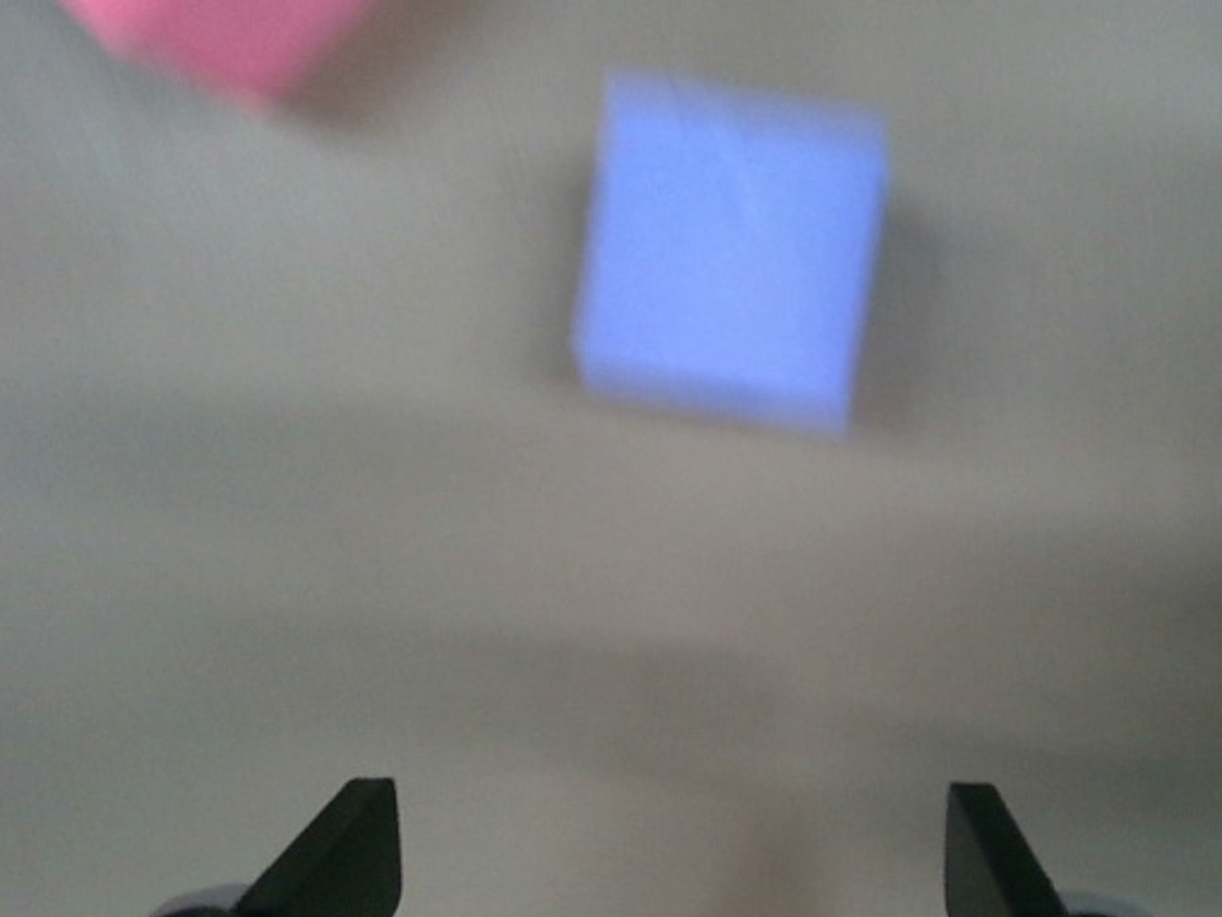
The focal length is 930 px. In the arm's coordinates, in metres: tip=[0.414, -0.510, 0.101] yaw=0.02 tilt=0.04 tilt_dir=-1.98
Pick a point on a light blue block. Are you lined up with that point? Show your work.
Light blue block: pixel (735, 214)
Where the gripper would land: (701, 650)
Gap right in the picture ≈ 0.013 m
Gap up in the picture ≈ 0.114 m
Picture right, in the arm's axes = (cos(yaw), sin(yaw)) = (cos(0.02), sin(0.02)) = (1.000, 0.020)
Picture up, in the arm's axes = (-sin(yaw), cos(yaw)) = (-0.020, 1.000)
Move = gap right · picture right + gap up · picture up = 0.013 · (1.000, 0.020) + 0.114 · (-0.020, 1.000) = (0.011, 0.114) m
New position = tip + move = (0.414, -0.510) + (0.011, 0.114) = (0.425, -0.396) m
Length of the move = √(0.011² + 0.114²) = 0.115 m
Lined up (within 0.02 m)? 0.115 ≥ 0.02, so no
